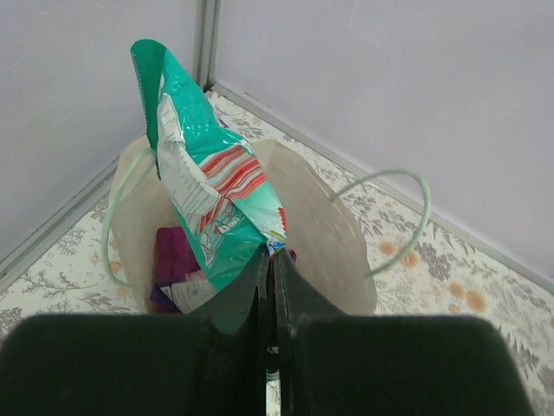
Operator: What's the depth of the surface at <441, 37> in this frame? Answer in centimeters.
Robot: Depth: 45.9 cm.
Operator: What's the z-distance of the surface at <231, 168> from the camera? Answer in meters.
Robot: It's 0.141 m away.
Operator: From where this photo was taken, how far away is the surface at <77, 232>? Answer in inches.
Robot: I'd say 19.1 in.
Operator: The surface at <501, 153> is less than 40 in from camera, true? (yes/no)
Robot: yes
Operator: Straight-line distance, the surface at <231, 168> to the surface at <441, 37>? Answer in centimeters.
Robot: They're about 46.0 cm apart.
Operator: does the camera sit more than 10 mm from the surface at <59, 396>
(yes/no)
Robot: yes
